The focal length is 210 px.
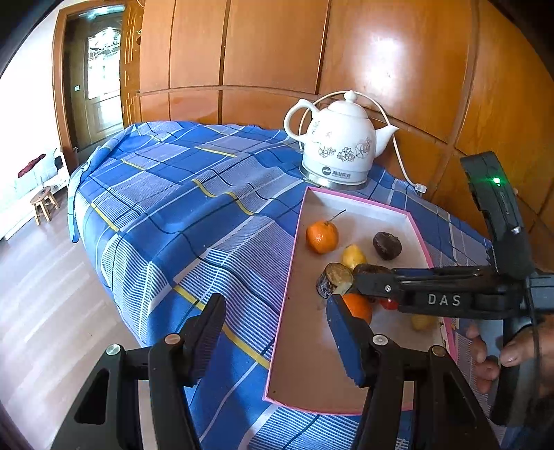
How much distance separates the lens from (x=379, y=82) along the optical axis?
374mm

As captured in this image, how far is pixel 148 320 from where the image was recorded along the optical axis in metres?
0.173

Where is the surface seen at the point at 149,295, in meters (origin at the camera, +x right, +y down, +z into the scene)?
(-0.127, 0.055, 0.185)

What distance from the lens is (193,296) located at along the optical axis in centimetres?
20.2

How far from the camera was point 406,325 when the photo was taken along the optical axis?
19.1 cm

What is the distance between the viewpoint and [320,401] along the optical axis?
0.136 m

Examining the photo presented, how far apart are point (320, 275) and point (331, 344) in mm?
82

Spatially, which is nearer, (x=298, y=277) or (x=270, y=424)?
(x=270, y=424)

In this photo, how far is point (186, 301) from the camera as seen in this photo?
19.8 centimetres

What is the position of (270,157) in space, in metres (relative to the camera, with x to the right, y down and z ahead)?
(-0.010, -0.190, 0.457)

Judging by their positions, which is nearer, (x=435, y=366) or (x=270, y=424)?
(x=435, y=366)

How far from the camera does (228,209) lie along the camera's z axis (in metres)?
0.297

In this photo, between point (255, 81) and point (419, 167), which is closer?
point (419, 167)

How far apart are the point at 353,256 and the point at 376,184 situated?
0.319 meters

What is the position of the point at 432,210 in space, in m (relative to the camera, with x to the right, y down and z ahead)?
(0.378, -0.073, 0.407)

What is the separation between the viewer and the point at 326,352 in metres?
0.171

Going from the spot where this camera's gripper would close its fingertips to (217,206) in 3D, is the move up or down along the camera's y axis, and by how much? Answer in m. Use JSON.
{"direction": "up", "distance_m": 0.084}

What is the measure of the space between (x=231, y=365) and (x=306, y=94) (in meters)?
0.645

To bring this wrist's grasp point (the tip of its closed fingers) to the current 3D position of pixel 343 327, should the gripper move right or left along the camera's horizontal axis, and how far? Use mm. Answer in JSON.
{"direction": "right", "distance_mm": 31}

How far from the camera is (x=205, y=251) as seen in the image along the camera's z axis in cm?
24.9

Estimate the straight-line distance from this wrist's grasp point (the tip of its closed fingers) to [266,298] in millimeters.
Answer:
77

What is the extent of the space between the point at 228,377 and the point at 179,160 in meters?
0.474

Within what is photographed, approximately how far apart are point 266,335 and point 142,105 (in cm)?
140.3

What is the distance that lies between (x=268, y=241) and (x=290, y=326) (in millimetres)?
109

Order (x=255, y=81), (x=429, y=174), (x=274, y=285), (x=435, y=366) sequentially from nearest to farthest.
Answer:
(x=435, y=366) → (x=274, y=285) → (x=429, y=174) → (x=255, y=81)

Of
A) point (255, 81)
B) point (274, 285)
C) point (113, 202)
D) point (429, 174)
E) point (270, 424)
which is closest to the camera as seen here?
point (270, 424)

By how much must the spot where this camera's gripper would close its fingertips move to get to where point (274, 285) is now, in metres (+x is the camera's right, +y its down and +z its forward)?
(-0.001, 0.010, 0.086)
